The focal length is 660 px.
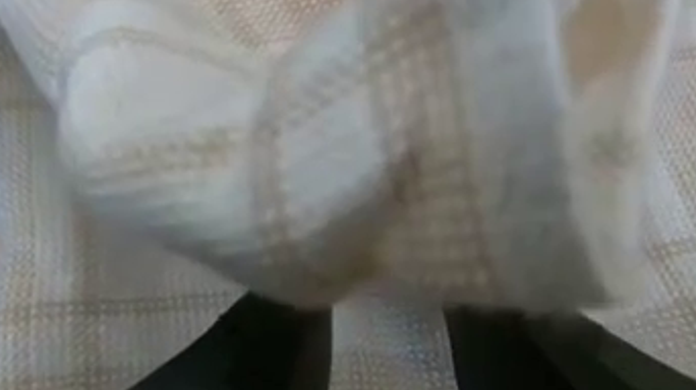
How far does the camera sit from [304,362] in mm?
71

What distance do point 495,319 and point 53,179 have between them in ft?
0.296

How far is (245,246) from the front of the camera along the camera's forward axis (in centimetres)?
8.3

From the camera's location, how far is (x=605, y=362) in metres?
0.069

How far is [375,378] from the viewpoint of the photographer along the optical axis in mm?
120

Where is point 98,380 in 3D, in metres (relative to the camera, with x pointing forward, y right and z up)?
(0.118, -0.045, -0.033)

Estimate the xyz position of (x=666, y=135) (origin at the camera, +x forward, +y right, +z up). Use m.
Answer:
(0.134, 0.064, 0.012)

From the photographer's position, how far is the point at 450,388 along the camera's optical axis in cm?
12.1

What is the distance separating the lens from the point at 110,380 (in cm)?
11.9

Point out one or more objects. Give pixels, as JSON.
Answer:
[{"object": "towel", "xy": [369, 90]}]

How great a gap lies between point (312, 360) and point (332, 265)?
0.041ft

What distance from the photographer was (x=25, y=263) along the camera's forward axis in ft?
0.403

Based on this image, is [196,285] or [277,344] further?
[196,285]

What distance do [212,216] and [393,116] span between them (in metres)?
0.026

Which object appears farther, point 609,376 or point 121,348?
point 121,348

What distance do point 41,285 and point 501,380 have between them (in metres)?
0.085

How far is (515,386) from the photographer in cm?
7.7
